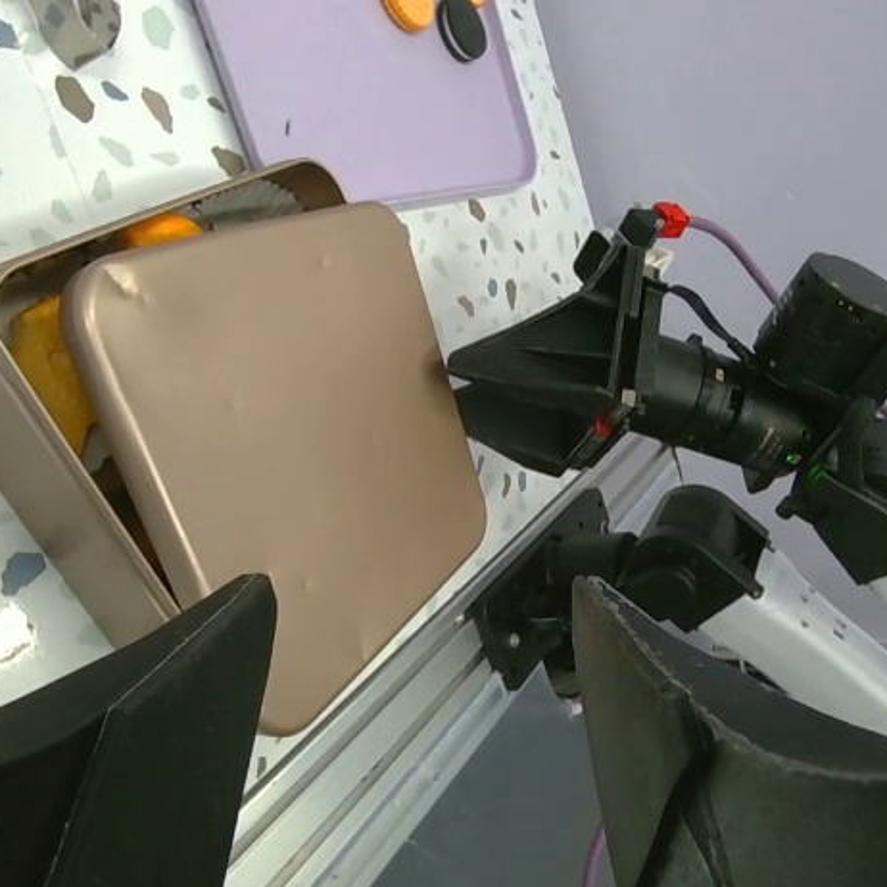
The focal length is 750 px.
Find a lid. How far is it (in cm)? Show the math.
Position in the image: (260, 359)
Opposite edges: (220, 230), (350, 680)
Apparent span = sqrt((350 - 220)^2 + (680 - 230)^2) = 468 px
Real span ≈ 18.2 cm
Distance from the camera = focal length * real span / apparent span = 750 * 18.2 / 468 = 29.2 cm
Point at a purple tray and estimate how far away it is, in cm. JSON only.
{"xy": [413, 125], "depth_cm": 49.7}
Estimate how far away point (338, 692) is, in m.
0.297
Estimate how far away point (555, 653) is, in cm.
54.3
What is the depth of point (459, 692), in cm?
46.8
